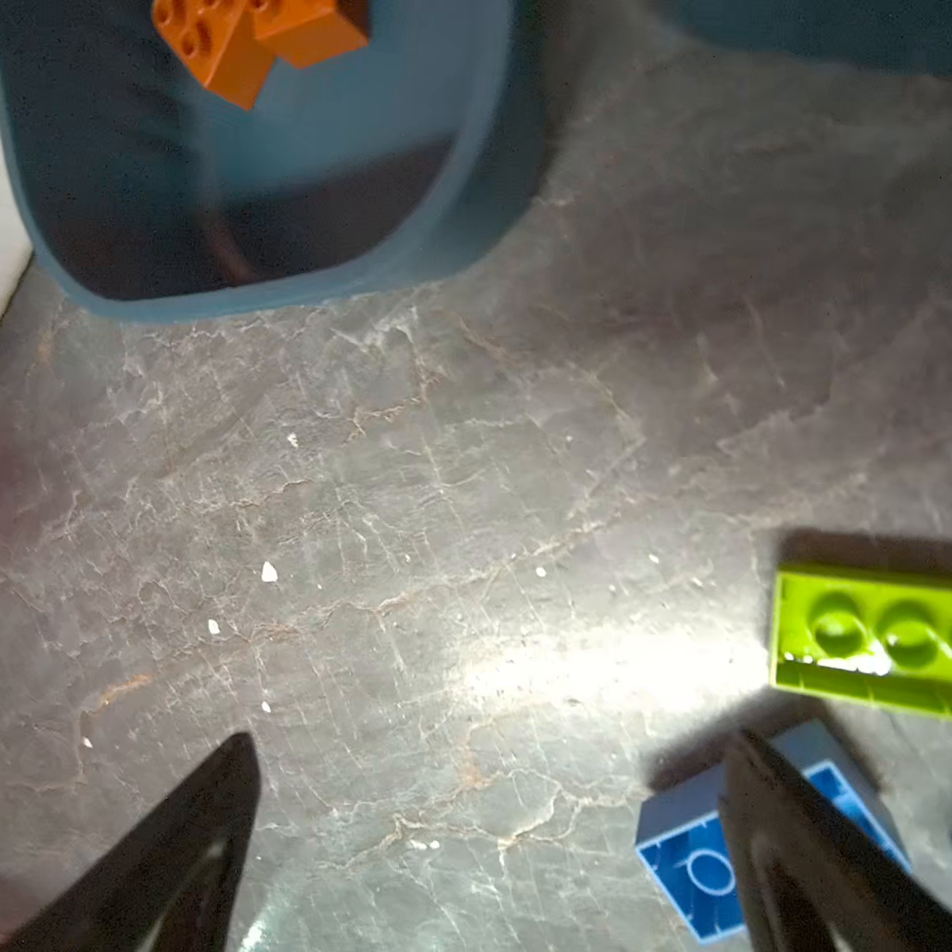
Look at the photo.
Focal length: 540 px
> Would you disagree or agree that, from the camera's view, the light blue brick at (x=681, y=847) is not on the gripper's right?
disagree
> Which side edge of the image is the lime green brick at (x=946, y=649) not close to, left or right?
left
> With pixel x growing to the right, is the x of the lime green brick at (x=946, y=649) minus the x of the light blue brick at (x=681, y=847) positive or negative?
positive
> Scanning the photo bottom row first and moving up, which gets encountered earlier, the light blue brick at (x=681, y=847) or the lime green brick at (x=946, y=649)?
the light blue brick
